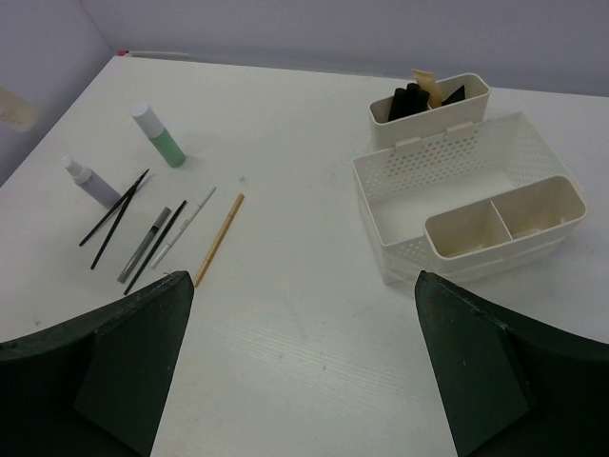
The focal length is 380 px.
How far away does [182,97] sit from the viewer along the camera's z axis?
719mm

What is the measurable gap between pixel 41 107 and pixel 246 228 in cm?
57.0

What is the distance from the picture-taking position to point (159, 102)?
72.6 centimetres

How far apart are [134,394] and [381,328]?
1.167 ft

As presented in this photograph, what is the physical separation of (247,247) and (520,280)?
0.335 meters

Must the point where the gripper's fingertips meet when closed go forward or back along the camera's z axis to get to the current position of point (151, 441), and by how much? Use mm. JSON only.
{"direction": "back", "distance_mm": 37}

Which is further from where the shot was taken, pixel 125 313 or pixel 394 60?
pixel 394 60

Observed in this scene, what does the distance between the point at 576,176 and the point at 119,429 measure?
552mm

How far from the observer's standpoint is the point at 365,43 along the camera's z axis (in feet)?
2.044

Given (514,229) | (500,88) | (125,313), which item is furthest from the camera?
(500,88)

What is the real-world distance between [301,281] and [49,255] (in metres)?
0.413

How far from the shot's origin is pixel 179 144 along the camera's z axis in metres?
0.651

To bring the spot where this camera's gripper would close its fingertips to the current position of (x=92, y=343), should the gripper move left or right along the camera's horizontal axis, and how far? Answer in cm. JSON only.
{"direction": "left", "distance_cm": 4.6}

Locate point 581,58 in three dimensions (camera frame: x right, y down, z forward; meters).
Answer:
(0.390, -0.234, 0.515)

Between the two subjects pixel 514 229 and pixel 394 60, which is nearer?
pixel 514 229

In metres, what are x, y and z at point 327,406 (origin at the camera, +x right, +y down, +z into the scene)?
(0.028, 0.188, 0.392)

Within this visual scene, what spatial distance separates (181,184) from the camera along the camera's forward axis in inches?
23.68

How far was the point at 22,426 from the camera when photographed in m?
0.063

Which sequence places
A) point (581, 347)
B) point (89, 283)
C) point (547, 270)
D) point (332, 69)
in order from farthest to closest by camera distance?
point (332, 69) → point (89, 283) → point (547, 270) → point (581, 347)

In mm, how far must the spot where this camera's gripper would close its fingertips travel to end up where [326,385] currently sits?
296

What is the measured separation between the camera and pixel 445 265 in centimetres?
32.8

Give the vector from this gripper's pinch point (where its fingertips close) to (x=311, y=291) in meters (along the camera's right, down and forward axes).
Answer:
(0.013, 0.059, 0.313)

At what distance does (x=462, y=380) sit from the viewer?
0.104 metres

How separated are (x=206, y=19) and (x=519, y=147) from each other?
598mm

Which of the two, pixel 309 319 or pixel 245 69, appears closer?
pixel 309 319

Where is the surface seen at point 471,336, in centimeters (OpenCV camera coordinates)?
(4.5, 2.9, 9.8)

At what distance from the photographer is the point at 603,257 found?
1.345ft
